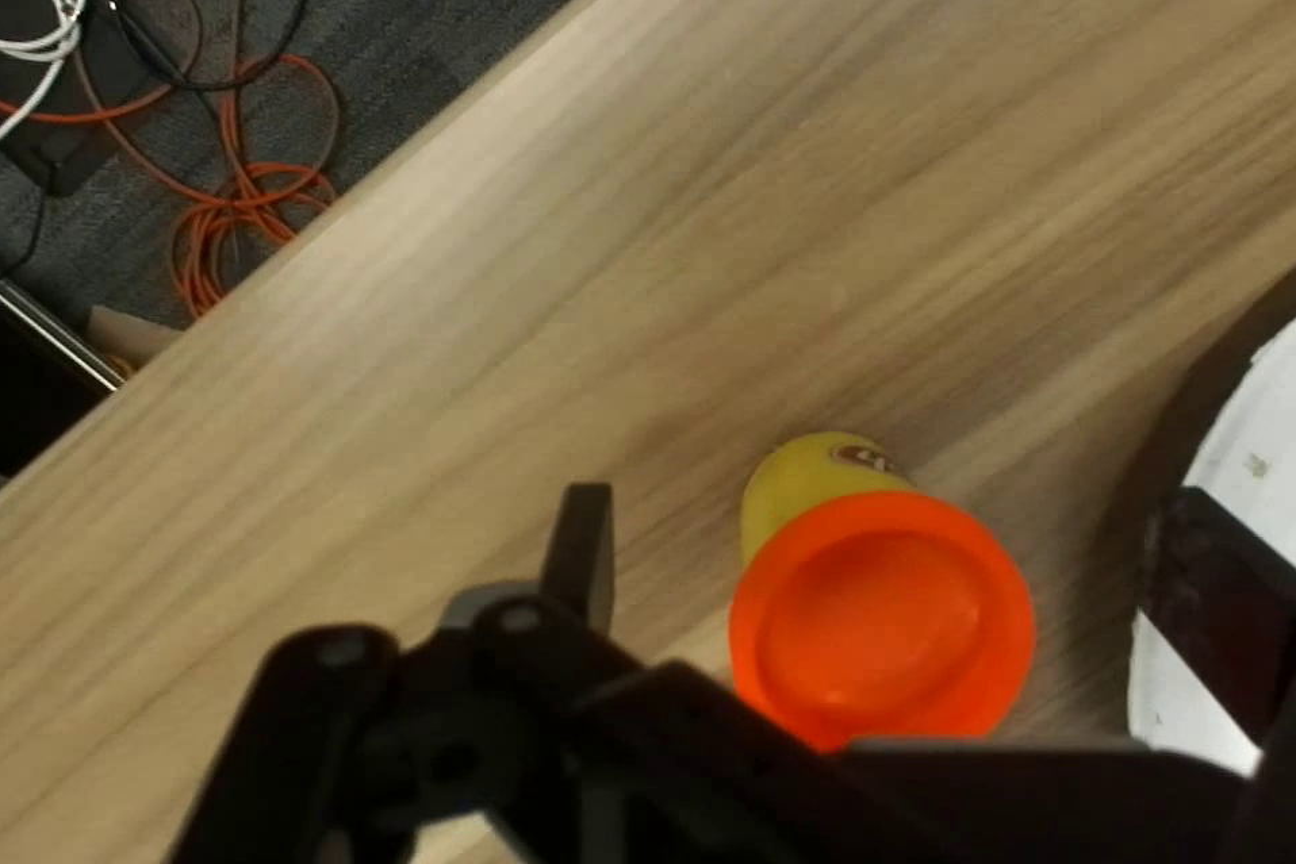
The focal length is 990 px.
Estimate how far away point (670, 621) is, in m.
0.222
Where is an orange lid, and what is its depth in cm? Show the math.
Location: (878, 622)
Edge pixels: (729, 633), (1029, 603)
Apparent span = √((1029 - 729)² + (633 - 603)²) = 301 px
Real span ≈ 5.0 cm
Distance = focal length · real span / apparent span = 990 · 5.0 / 301 = 16.4 cm
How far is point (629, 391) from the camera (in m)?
0.206
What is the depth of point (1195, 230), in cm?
20.1
